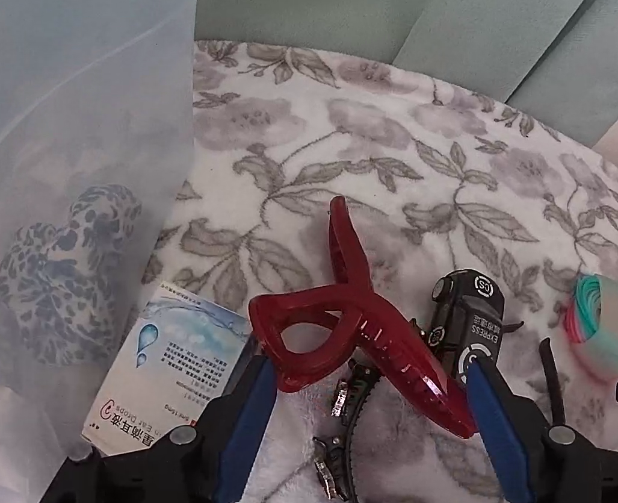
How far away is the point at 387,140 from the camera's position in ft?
0.801

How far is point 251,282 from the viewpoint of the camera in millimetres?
176

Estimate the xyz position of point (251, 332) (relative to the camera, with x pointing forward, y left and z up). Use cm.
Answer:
(13.7, 2.3, -3.1)

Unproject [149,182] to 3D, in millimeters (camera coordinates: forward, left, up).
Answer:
(157, 74, 32)

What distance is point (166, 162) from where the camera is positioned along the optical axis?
0.173 m

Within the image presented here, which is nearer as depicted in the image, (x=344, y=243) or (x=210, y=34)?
(x=344, y=243)

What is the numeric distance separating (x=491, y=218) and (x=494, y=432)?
17.2 centimetres

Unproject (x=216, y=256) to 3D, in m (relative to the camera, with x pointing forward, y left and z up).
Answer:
(0.182, 0.047, -0.002)

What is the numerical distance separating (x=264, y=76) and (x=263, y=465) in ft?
0.873

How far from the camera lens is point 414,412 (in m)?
0.149

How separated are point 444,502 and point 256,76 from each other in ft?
1.003

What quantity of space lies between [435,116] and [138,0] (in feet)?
0.800

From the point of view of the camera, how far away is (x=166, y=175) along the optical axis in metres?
0.177

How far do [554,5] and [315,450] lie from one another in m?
0.317

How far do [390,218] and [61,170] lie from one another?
0.557 feet

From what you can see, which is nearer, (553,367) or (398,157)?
(553,367)

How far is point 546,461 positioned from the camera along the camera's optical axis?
0.195 ft

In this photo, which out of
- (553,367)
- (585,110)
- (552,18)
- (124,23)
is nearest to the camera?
(124,23)

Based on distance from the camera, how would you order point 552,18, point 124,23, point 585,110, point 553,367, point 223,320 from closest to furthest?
1. point 124,23
2. point 223,320
3. point 553,367
4. point 552,18
5. point 585,110

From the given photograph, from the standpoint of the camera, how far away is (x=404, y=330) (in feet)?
0.421

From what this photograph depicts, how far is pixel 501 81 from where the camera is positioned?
0.262 meters

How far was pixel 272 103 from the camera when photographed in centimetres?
25.3

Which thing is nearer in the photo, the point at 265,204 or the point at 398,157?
the point at 265,204
